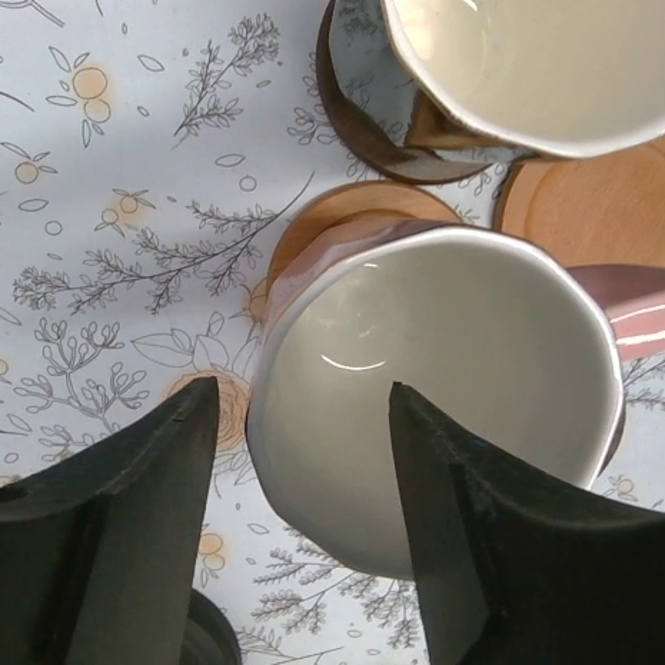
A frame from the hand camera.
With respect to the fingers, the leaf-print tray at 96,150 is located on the left.
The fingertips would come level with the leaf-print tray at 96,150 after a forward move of 10.8 cm.
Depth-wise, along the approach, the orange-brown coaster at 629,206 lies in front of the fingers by 10.4 cm.
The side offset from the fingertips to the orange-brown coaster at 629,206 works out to 13.3 cm to the right.
